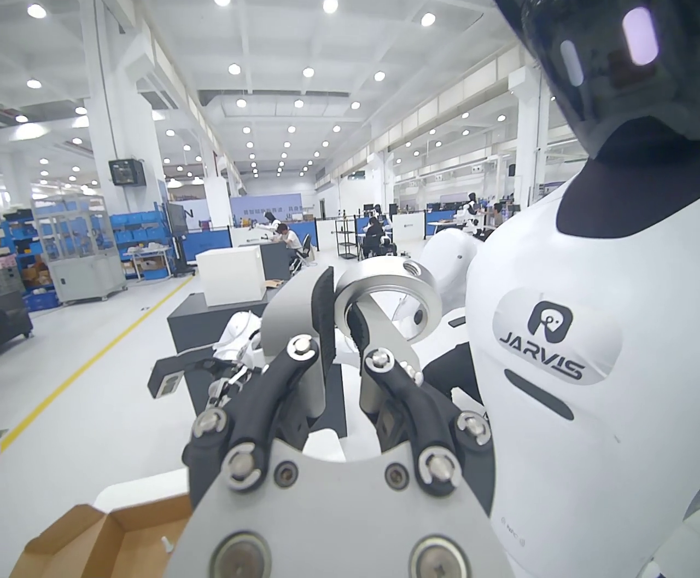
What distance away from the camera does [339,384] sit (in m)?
1.428

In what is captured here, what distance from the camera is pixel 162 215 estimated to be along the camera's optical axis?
4.855 metres

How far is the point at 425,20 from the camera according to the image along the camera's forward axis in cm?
398.5

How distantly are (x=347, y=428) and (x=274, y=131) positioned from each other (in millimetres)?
7300

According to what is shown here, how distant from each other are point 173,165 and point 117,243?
117.88 inches

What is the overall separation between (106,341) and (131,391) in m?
1.479

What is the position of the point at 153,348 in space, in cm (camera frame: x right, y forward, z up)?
(-211.0, 286.6, -63.1)

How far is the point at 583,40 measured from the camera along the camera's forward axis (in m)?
0.172

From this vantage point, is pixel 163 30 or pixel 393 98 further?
pixel 393 98

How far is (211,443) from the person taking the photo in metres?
0.067

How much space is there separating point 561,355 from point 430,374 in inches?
47.02

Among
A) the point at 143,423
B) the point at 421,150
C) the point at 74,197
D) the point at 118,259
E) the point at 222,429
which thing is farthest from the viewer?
the point at 421,150

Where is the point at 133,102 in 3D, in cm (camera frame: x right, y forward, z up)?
(-350.3, 408.2, 320.6)

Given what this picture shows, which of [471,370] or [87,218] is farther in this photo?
[87,218]

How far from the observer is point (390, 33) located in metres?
4.221

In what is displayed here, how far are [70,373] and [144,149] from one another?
3919mm

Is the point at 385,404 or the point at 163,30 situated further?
the point at 163,30

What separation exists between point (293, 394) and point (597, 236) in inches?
10.44

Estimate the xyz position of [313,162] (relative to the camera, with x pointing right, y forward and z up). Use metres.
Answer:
(-0.763, 7.029, 3.525)

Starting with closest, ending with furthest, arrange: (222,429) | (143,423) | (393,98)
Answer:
(222,429) → (143,423) → (393,98)

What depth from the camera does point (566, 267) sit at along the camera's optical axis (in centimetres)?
20.9

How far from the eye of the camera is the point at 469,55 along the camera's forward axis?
4.807 meters

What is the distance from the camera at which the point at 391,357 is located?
89 millimetres
